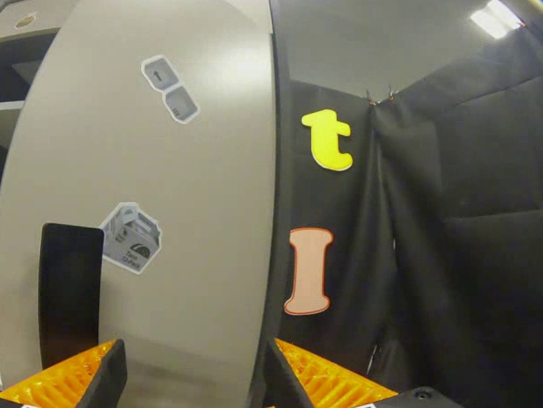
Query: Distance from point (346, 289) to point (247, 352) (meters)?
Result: Around 0.728m, point to point.
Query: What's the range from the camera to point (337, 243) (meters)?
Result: Maybe 0.954m.
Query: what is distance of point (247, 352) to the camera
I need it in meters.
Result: The depth is 0.280m.
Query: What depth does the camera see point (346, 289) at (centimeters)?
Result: 93.7cm or so.
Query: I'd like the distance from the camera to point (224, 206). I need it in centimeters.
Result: Point (224, 206) sits about 27.9cm away.
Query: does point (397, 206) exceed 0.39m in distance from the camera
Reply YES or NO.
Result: YES.
